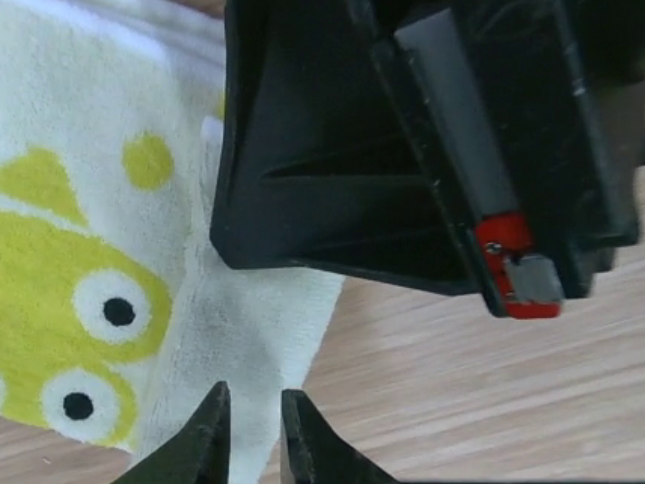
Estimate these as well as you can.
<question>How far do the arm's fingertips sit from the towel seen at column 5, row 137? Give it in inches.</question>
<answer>roughly 3.9 inches</answer>
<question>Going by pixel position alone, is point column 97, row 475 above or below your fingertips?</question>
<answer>below</answer>
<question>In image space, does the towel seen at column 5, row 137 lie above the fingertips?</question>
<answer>yes</answer>
